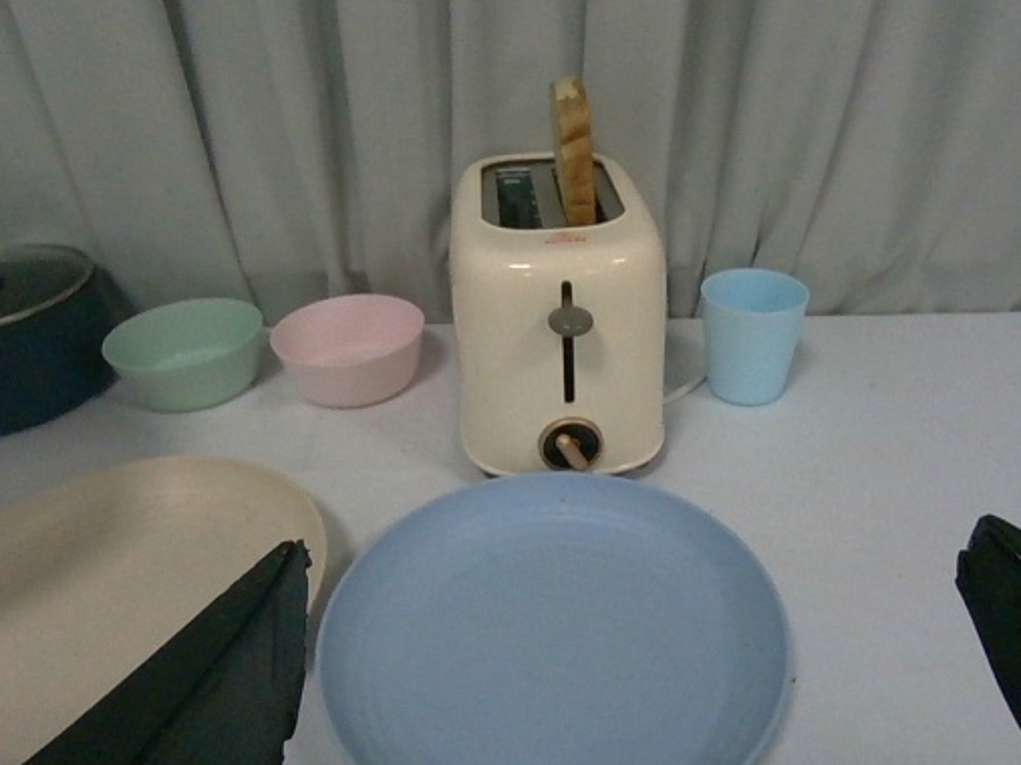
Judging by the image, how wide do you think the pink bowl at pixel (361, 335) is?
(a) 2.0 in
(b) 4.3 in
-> (b)
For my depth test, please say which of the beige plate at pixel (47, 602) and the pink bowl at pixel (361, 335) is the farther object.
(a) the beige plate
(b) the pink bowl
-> (b)
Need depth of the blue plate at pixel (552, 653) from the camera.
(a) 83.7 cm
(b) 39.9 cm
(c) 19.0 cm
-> (b)
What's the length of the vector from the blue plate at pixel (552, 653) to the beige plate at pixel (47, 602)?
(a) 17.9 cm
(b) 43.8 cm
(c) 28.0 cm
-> (c)
